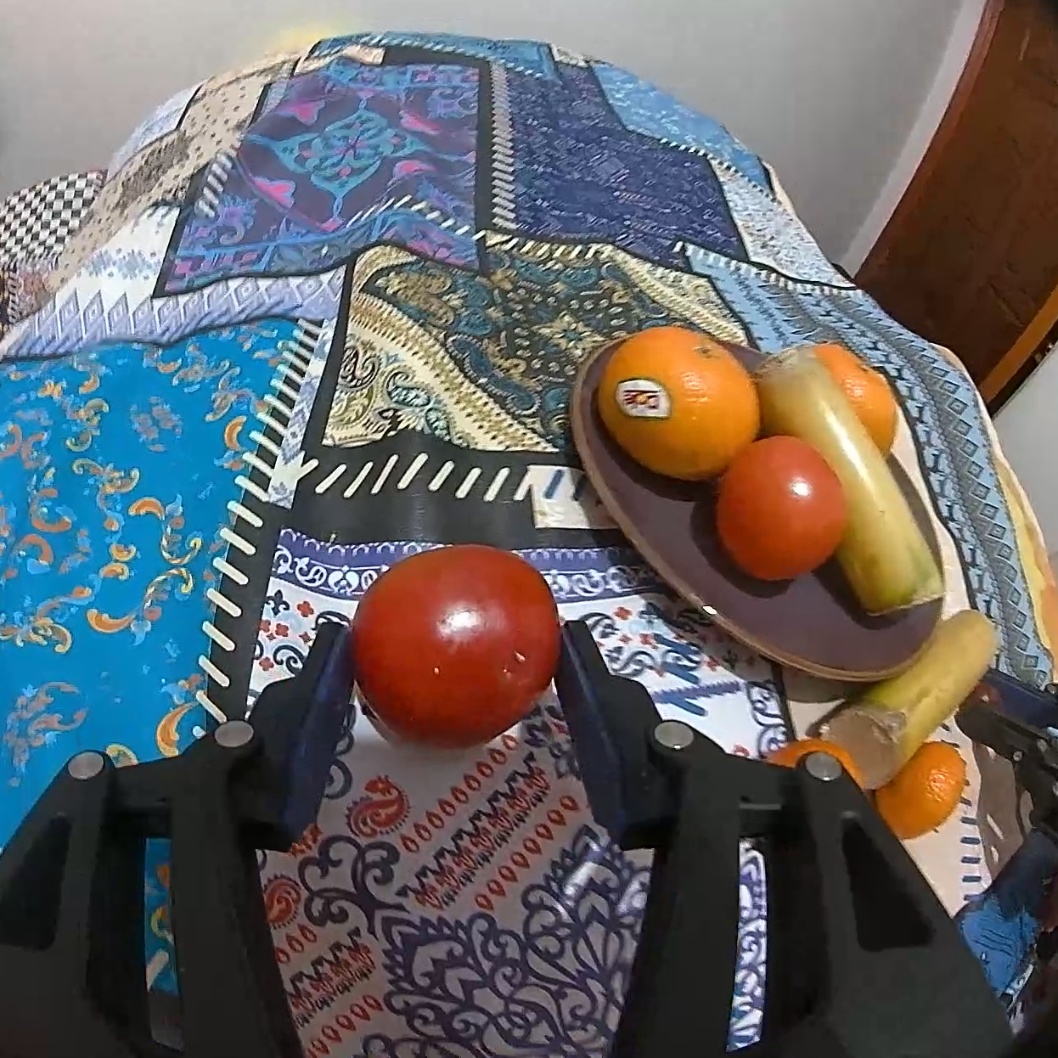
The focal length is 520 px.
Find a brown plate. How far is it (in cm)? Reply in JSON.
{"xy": [806, 622], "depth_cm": 15.0}
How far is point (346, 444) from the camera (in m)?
0.186
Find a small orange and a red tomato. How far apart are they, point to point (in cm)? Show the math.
Small orange: pixel (674, 396), depth ≈ 16.0 cm
Red tomato: pixel (457, 630), depth ≈ 10.1 cm
Difference across the image ≈ 9.4 cm
Depth difference = 16.0 − 10.1 = 5.9 cm
Straight-line distance = √(difference across the image² + depth difference²) = √(9.4² + 5.9²) = 11.1 cm
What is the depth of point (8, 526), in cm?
13.9
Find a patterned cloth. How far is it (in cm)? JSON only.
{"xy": [339, 285], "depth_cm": 23.9}
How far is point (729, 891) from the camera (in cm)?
4.3
